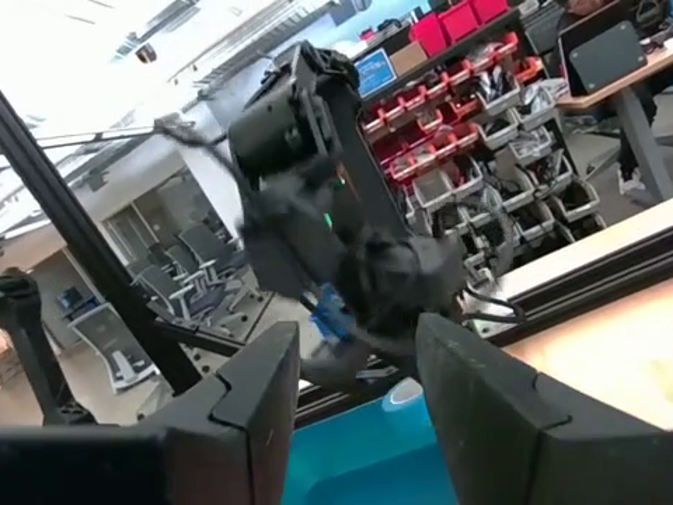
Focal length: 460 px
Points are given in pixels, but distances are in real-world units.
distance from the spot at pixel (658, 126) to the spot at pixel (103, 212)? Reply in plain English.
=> The distance of the spot at pixel (658, 126) from the spot at pixel (103, 212) is about 476.7 cm.
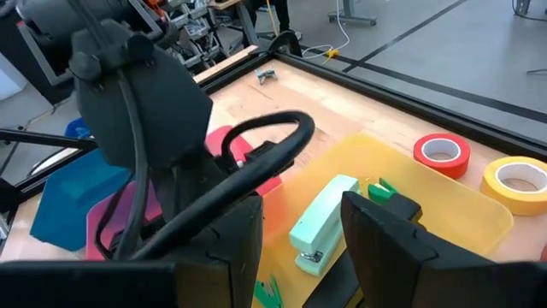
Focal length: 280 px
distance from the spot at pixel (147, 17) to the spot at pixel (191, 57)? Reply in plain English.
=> The distance of the spot at pixel (147, 17) from the spot at pixel (191, 57) is about 217.3 cm.
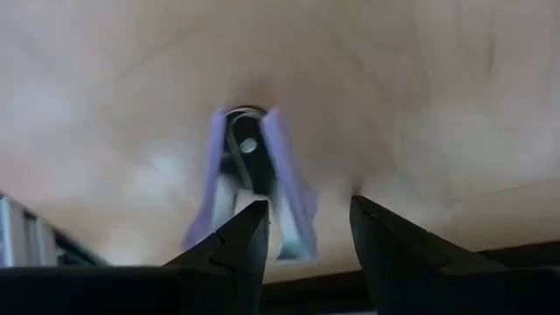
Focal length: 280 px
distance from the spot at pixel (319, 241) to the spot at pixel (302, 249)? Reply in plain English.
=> The distance of the spot at pixel (319, 241) from the spot at pixel (302, 249) is about 0.9 cm.
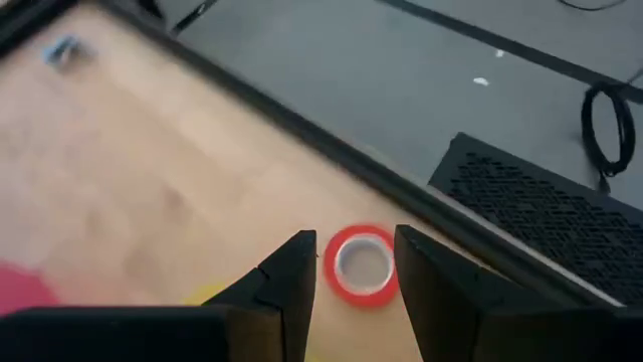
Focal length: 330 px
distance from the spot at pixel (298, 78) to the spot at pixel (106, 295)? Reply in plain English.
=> The distance of the spot at pixel (298, 78) from the spot at pixel (106, 295) is about 131.8 cm.
